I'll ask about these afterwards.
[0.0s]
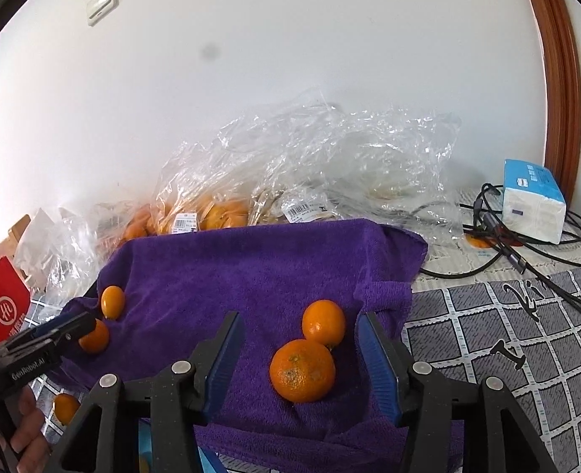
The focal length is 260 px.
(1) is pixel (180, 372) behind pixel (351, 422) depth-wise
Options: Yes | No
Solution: No
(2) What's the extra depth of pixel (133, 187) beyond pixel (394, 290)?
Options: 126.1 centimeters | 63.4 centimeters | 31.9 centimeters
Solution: 31.9 centimeters
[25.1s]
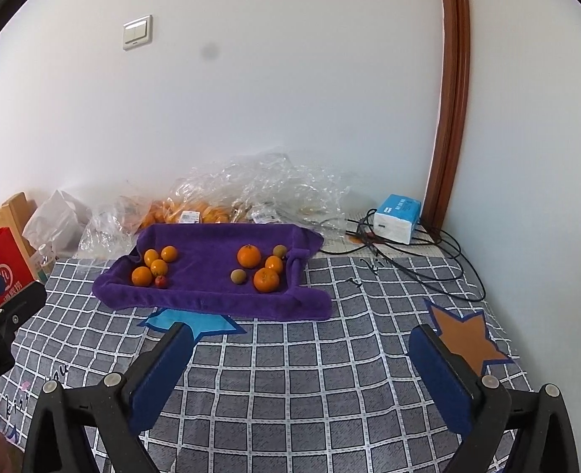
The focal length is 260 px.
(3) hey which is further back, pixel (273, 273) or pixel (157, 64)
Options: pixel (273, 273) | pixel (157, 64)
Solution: pixel (157, 64)
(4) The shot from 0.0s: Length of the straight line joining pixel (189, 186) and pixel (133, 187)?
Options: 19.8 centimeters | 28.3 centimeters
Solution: 19.8 centimeters
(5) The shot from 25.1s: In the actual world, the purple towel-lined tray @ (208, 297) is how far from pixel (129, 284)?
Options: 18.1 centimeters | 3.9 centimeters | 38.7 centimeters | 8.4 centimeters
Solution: 18.1 centimeters
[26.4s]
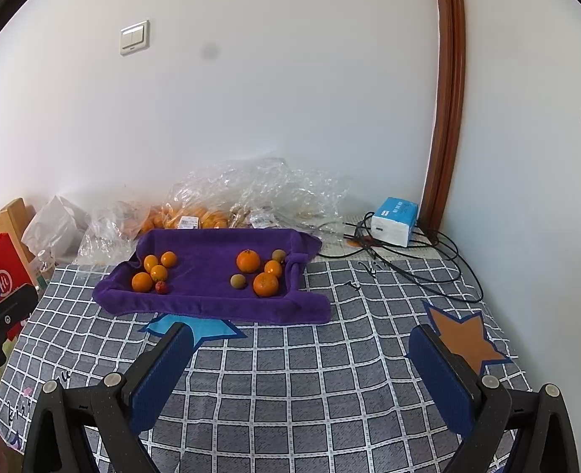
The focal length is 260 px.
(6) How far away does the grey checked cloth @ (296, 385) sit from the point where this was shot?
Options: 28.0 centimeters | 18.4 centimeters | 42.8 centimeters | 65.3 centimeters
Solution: 28.0 centimeters
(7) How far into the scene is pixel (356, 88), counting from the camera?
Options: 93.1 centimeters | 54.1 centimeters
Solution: 54.1 centimeters
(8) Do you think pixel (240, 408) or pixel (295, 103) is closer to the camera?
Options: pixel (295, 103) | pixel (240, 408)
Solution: pixel (240, 408)
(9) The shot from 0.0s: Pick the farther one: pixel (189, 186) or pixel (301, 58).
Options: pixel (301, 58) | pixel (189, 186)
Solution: pixel (189, 186)
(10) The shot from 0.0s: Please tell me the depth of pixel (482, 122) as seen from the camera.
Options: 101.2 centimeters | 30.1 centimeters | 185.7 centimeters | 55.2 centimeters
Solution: 30.1 centimeters
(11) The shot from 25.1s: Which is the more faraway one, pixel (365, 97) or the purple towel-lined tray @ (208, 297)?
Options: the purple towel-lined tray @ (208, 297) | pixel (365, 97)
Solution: pixel (365, 97)
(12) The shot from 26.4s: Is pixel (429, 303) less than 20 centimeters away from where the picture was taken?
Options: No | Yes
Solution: No
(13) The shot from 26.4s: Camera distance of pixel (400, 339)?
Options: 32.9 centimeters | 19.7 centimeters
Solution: 32.9 centimeters
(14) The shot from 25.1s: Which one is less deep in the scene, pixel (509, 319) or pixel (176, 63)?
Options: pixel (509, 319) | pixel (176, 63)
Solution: pixel (509, 319)
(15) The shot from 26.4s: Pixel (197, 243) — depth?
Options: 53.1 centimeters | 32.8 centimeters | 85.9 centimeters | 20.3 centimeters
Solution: 53.1 centimeters
